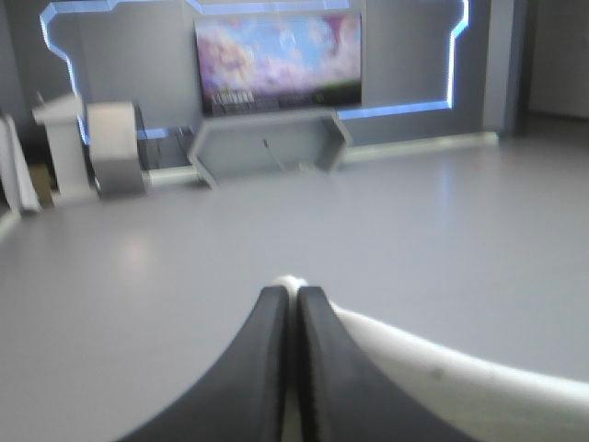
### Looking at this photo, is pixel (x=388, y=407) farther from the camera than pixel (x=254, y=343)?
nope

